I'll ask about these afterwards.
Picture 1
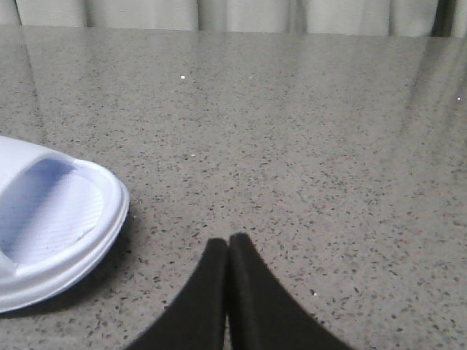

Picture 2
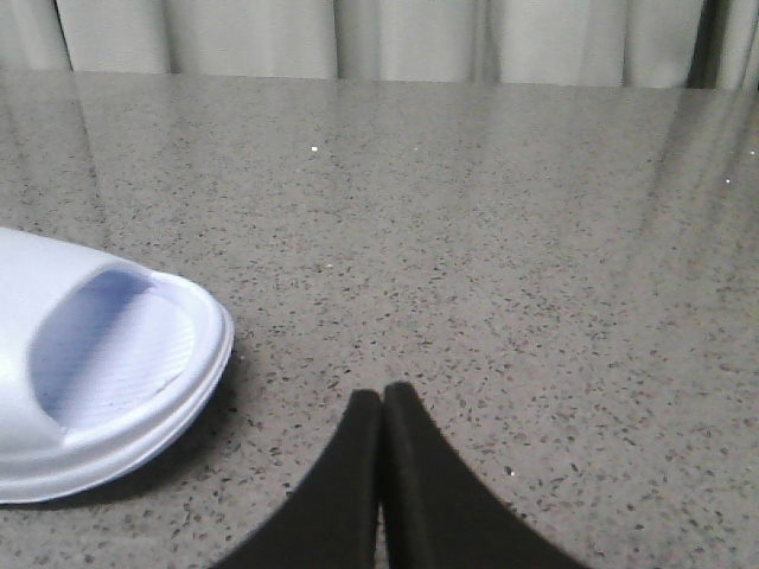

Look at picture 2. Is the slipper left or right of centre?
left

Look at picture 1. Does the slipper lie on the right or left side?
left

